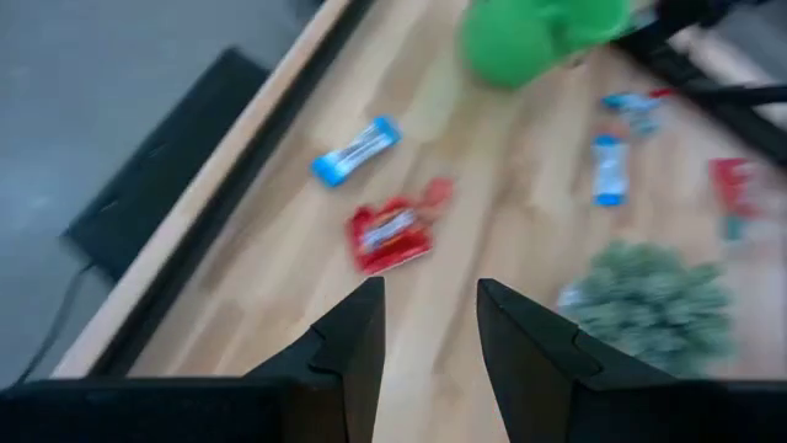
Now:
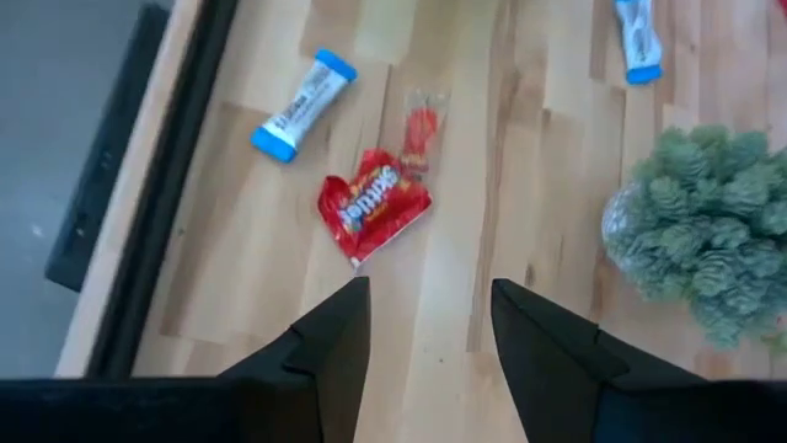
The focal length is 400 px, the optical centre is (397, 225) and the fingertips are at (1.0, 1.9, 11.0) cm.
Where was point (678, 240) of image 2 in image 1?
[609, 315]
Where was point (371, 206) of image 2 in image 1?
[386, 236]
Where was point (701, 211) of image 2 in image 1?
[629, 297]
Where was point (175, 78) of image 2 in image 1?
[270, 108]
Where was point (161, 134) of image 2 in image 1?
[250, 143]
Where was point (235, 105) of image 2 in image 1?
[306, 137]
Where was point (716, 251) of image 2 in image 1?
[633, 328]
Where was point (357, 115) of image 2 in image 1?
[391, 169]
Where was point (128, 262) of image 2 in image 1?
[196, 228]
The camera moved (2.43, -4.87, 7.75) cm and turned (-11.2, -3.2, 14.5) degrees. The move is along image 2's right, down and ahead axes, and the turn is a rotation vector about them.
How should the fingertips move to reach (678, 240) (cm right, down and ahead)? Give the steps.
Match in image 1: (609, 315)
Lens distortion: small
Corrected for the turn = (609, 315) rotated by (11.2, 3.2, -14.5) degrees = (642, 178)
Parallax in y = 178 - 240 = -62 px
Pixels from centre = 178 - 225 = -47 px
Depth = (focal length × move down - pixels from centre × move ahead) / parallax = (400 × (-4.87) - (-47) × 7.75) / (-62) = (-1948 - (-364.25)) / (-62) = -1583.75 / (-62) = 25.5 cm
Right of the camera ≈ 18.1 cm
Down from the camera ≈ 1.0 cm
From the fingertips = (right, down, depth) - fingertips = (18.1, 1.0, 25.5) - (1.0, 1.9, 11.0) = (17.1, -0.9, 14.5) cm
Between the fingers? no
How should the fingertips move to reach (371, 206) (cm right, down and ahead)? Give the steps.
Match in image 1: (386, 236)
Lens distortion: small
Corrected for the turn = (386, 236) rotated by (11.2, 3.2, -14.5) degrees = (401, 158)
Parallax in y = 158 - 206 = -48 px
Pixels from centre = 158 - 225 = -67 px
Depth = (focal length × move down - pixels from centre × move ahead) / parallax = (400 × (-4.87) - (-67) × 7.75) / (-48) = (-1948 - (-519.25)) / (-48) = -1428.75 / (-48) = 29.8 cm
Right of the camera = (x - centre x) × depth / focal length = (371 - 397) × 29.8 / 400 = -1.9 cm
Down from the camera = (y - centre y) × depth / focal length = (206 - 225) × 29.8 / 400 = -1.4 cm
From the fingertips = (right, down, depth) - fingertips = (-1.9, -1.4, 29.8) - (1.0, 1.9, 11.0) = (-2.9, -3.3, 18.8) cm
Between the fingers? no
